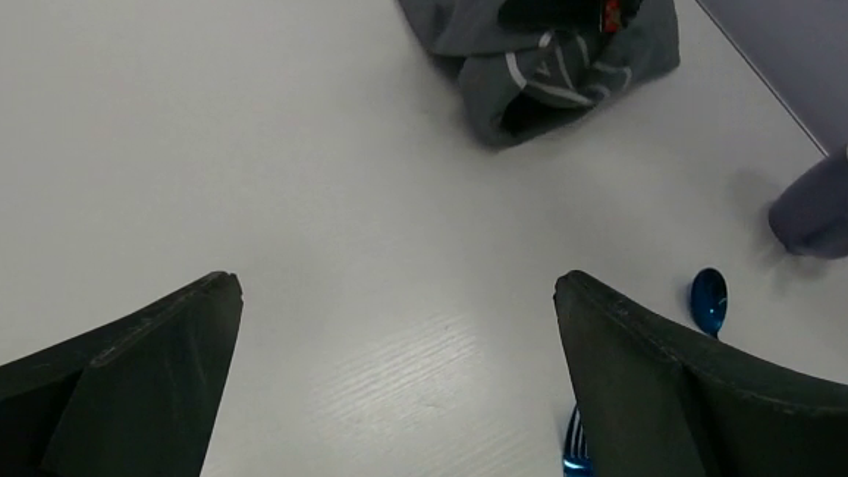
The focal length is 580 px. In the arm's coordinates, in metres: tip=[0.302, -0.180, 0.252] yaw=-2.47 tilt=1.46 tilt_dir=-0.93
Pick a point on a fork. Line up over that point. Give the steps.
Fork: at (578, 465)
Spot straight below the gripper: (299, 450)
Error right in the picture ≈ 0.189 m
Error up in the picture ≈ 0.000 m
Picture right, in the arm's axes = (cos(yaw), sin(yaw)) = (cos(-2.47), sin(-2.47)) = (-0.783, -0.622)
Picture up, in the arm's axes = (-sin(yaw), cos(yaw)) = (0.622, -0.783)
Move = error right × picture right + error up × picture up = 0.189 × (-0.783, -0.622) + 0.000 × (0.622, -0.783) = (-0.148, -0.118) m
New position = tip + move = (0.302, -0.180) + (-0.148, -0.118) = (0.154, -0.298) m
Distance to move = √((-0.148)² + (-0.118)²) = 0.189 m
Already lined up (within 0.02 m)? 0.189 ≥ 0.02, so no
